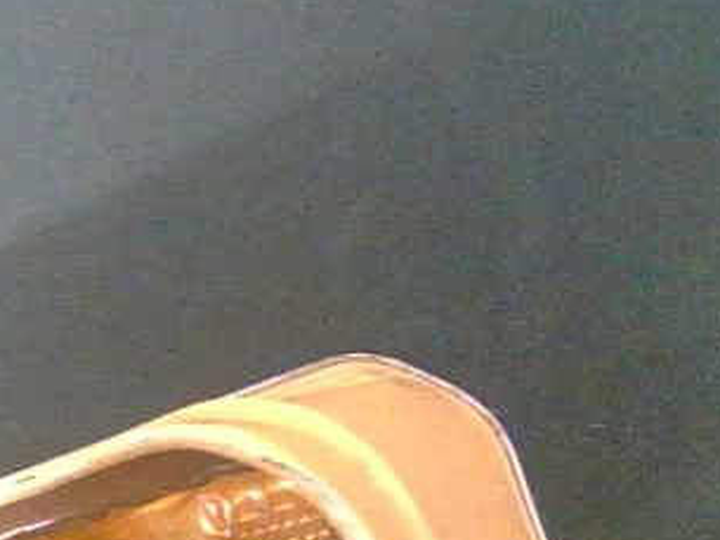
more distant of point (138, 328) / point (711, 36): Point (138, 328)
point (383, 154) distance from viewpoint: 14.4 cm
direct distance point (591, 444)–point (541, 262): 2.4 cm
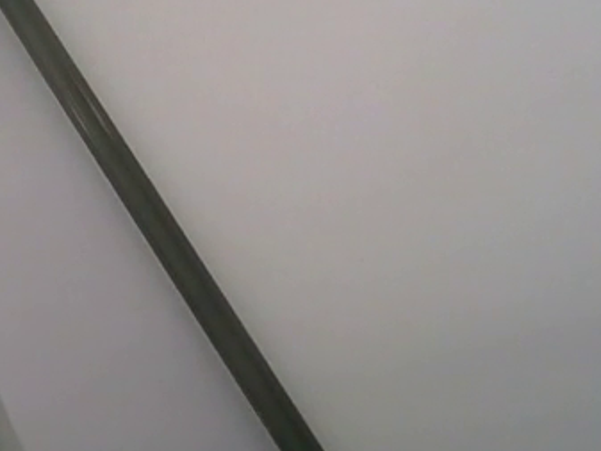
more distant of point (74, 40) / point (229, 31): Point (74, 40)
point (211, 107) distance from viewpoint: 72.3 cm
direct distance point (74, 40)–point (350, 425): 48.9 cm
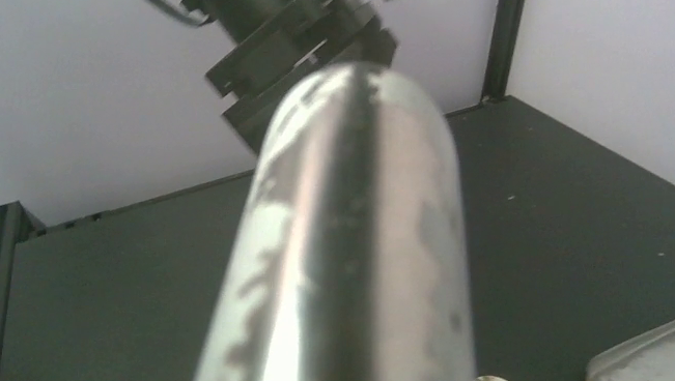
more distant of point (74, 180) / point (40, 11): Point (74, 180)
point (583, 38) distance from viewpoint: 60.7 cm
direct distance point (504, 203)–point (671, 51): 26.8 cm
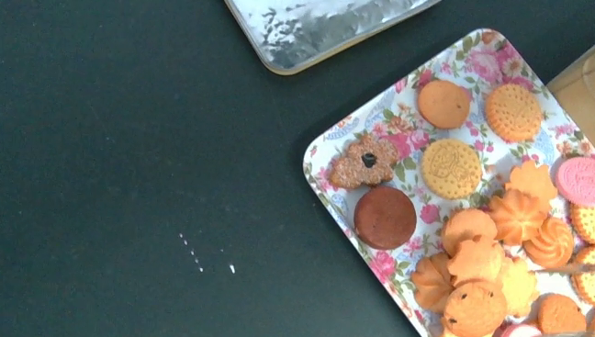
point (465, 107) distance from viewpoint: 31.4 cm
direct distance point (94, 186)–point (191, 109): 8.4 cm
